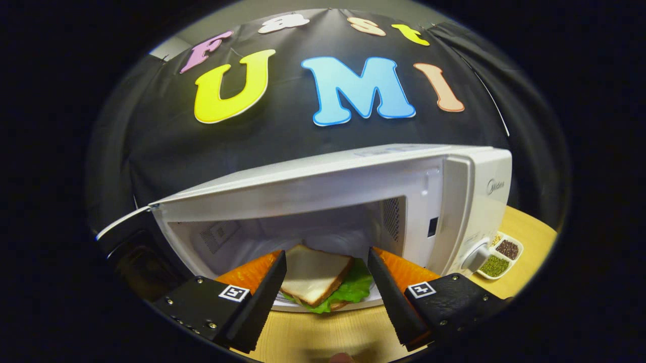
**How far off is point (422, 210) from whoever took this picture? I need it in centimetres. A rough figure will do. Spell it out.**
Eleven centimetres.

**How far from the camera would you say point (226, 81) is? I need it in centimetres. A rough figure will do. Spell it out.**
Thirty-five centimetres.

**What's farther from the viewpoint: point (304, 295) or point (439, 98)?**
Point (439, 98).

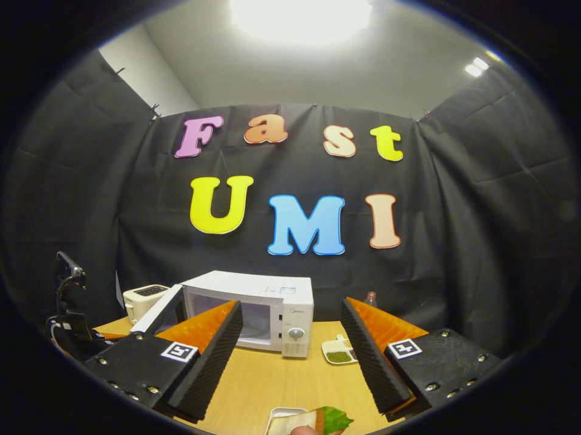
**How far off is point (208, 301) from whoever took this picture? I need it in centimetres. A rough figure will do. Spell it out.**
Fifty-two centimetres.

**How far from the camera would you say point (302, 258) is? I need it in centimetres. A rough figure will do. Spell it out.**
Eighty-two centimetres.

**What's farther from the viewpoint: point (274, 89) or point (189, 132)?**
Point (274, 89).

